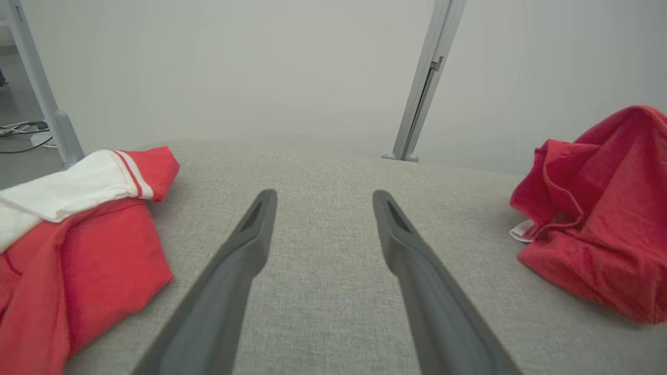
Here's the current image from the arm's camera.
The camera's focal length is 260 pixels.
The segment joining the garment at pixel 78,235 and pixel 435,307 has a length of 22.7 cm.
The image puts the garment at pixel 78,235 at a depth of 16.8 cm.
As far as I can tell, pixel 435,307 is 6.0 cm from the camera.
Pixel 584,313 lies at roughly 20.1 cm from the camera.
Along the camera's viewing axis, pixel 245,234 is 8.0 cm out.
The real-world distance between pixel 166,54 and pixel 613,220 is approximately 81.4 cm.
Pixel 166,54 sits 60.0 cm from the camera.
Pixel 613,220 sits 19.0 cm from the camera.
